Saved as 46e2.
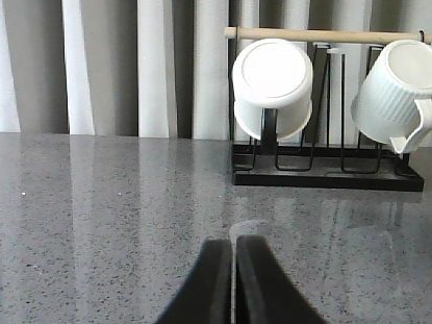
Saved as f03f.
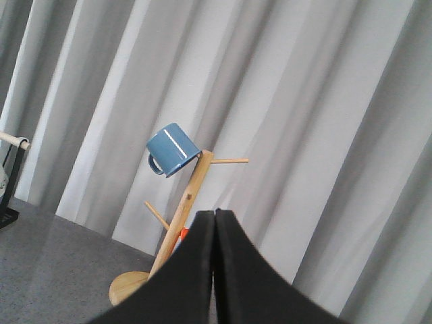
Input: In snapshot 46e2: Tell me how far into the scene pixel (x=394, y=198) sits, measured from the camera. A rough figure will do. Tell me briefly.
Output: It's about 22 inches away.
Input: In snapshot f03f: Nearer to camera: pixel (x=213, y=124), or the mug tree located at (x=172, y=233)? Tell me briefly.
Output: That's the mug tree located at (x=172, y=233).
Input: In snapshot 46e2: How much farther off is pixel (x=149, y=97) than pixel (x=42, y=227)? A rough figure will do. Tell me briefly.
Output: Just about 11 inches.
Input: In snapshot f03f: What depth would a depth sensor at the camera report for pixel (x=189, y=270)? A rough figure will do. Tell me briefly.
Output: That's 3 inches.
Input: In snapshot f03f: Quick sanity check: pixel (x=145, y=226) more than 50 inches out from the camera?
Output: No
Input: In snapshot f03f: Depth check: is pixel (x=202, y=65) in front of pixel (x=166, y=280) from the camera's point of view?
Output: No
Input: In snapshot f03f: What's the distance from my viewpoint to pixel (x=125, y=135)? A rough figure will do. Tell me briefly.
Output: Estimated at 29 inches.
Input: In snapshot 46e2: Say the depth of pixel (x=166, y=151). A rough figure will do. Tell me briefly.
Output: Somewhere near 28 inches.
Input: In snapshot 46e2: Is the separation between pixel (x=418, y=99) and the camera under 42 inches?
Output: Yes
